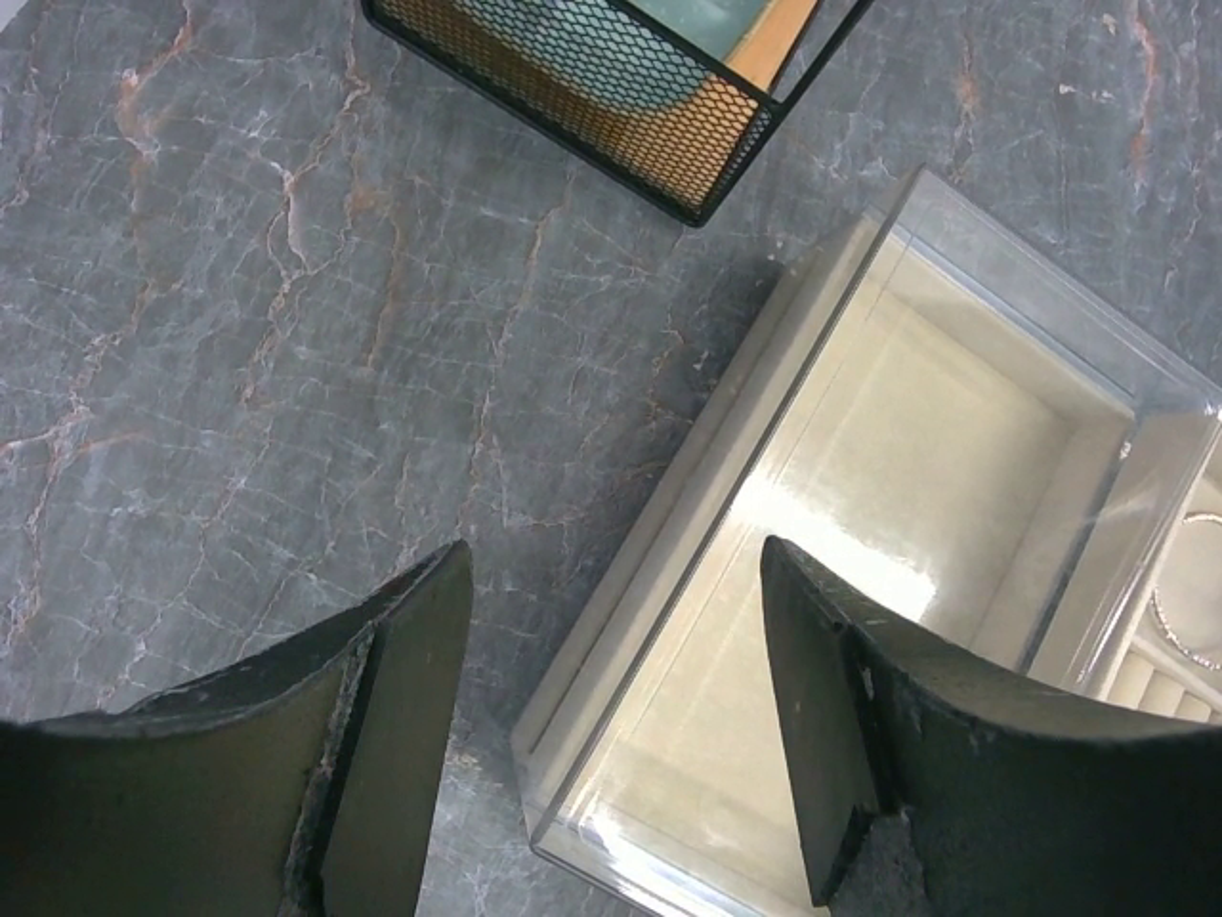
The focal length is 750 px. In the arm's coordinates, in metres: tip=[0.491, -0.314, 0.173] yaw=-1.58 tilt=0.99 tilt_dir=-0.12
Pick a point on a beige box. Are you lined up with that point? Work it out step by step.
Beige box: pixel (936, 415)
Where the gripper would land if lowered vertically: (552, 545)
Offset right in the picture: about 0.149 m
Offset up in the picture: about 0.050 m
Picture right, in the arm's axes = (cos(yaw), sin(yaw)) = (cos(-1.58), sin(-1.58)) = (-0.009, -1.000)
Picture up, in the arm's axes = (-sin(yaw), cos(yaw)) = (1.000, -0.009)
Move = offset right * picture right + offset up * picture up = 0.149 * (-0.009, -1.000) + 0.050 * (1.000, -0.009) = (0.049, -0.149) m
Target = tip + move = (0.491, -0.314) + (0.049, -0.149) = (0.540, -0.463) m
Distance to move = sqrt(0.049^2 + (-0.149)^2) = 0.157 m
Lined up (within 0.02 m)? 0.157 >= 0.02, so no
